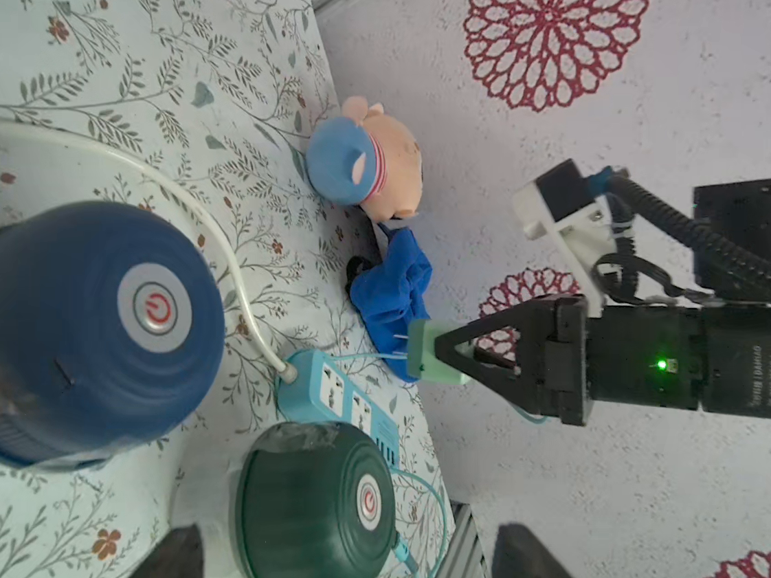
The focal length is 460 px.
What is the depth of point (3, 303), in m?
0.129
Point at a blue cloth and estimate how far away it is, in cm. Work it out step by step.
Location: (389, 286)
Edge pixels: (367, 331), (426, 256)
Size in the image = sqrt((426 - 367)**2 + (331 - 256)**2) = 95 px
Physical size ~ 10.7 cm
Distance from the camera = focal length * physical size / size in the image = 460 * 10.7 / 95 = 51.8 cm
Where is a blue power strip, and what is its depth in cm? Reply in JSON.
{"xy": [320, 398], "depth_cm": 36.4}
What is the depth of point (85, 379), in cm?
13.3
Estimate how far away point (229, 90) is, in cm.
41.1
